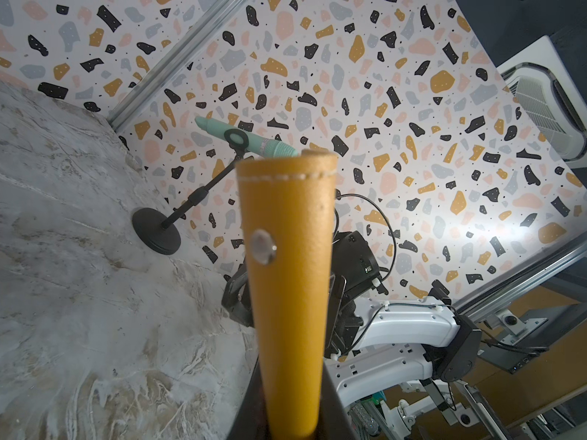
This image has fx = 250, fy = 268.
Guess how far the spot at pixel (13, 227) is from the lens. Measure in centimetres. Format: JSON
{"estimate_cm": 31.1}
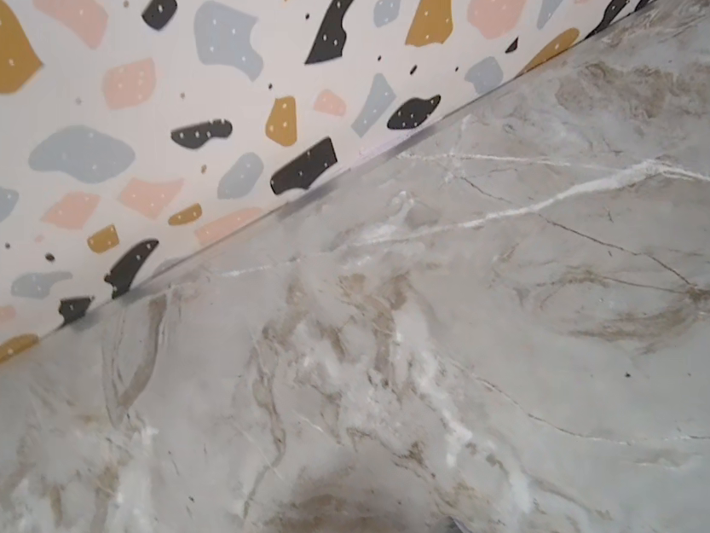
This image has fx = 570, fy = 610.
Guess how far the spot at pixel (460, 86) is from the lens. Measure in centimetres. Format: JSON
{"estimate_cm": 50.7}
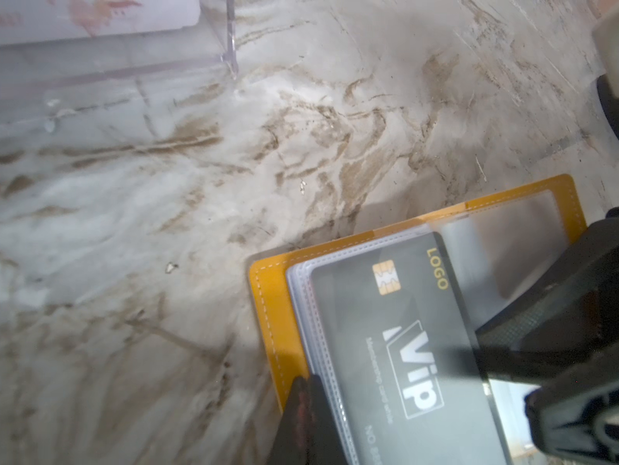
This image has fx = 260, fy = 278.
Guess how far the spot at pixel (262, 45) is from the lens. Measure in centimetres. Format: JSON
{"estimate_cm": 13.4}
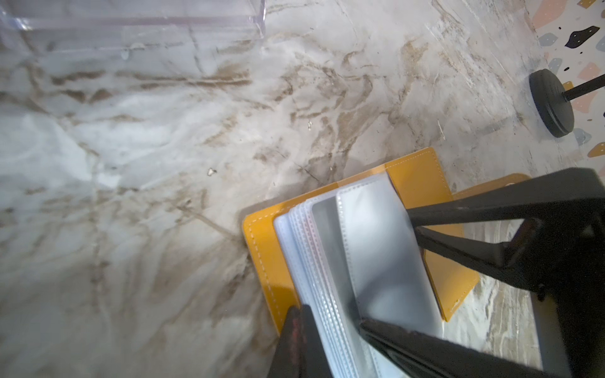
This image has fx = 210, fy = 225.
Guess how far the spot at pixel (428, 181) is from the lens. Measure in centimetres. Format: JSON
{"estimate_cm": 15.1}
